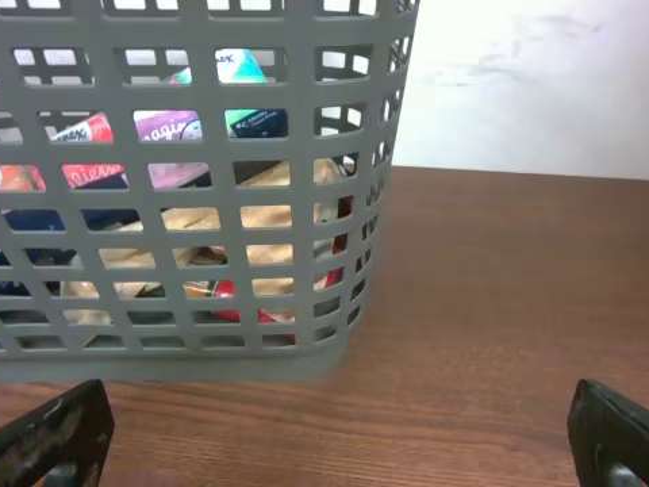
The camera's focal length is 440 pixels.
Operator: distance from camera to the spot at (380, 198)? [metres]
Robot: 0.233 m.
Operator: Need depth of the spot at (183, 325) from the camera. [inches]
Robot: 10.1 in.
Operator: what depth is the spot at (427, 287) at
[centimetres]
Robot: 38.8 cm.
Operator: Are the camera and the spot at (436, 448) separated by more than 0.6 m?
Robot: Nope.
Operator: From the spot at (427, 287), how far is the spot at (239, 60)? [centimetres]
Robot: 23.9 cm.
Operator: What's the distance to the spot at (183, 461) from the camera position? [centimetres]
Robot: 25.8 cm.
